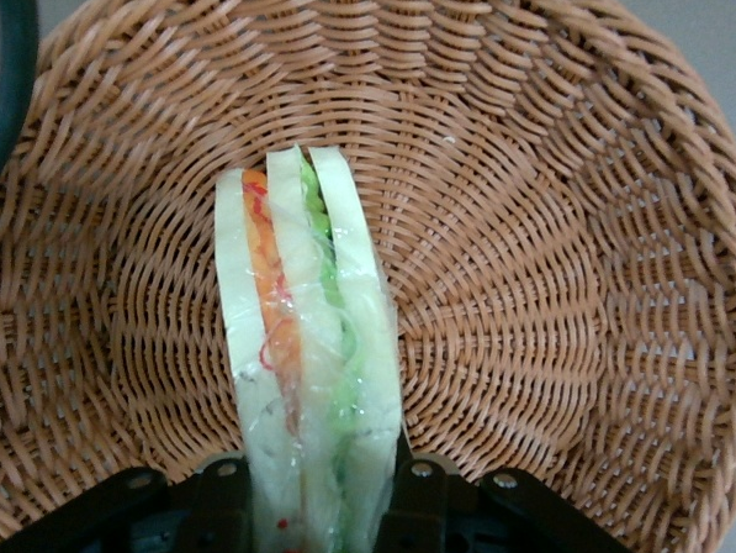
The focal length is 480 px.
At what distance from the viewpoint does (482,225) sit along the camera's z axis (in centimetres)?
19.5

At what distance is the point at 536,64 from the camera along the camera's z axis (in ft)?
0.54

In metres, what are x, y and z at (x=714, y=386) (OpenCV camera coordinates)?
(0.125, 0.040, 0.170)

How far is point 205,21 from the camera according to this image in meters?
0.16

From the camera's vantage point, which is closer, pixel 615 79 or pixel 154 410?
pixel 615 79

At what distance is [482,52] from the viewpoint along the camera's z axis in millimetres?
171

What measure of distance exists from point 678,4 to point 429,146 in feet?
0.40

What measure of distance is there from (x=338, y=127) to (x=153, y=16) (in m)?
0.07

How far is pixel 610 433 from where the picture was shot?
0.656 ft

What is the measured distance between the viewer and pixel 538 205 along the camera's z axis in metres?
0.19

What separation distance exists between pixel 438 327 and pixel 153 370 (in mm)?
124

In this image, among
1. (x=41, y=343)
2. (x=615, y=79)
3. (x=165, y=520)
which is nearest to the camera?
(x=165, y=520)

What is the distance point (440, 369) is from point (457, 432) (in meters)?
0.03

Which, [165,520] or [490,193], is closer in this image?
[165,520]

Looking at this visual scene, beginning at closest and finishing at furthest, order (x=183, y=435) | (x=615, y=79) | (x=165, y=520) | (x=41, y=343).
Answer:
(x=165, y=520) < (x=615, y=79) < (x=41, y=343) < (x=183, y=435)

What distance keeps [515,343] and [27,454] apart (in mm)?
196

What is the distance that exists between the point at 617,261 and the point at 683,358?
4.4 centimetres

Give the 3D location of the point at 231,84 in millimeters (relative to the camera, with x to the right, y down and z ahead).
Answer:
(-53, -74, 184)

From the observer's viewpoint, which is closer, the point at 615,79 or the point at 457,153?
the point at 615,79

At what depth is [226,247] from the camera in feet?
0.47

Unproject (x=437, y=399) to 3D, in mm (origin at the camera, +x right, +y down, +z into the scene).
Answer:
(30, 53, 206)

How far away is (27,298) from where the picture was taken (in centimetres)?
18.1

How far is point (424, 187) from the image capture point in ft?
0.64
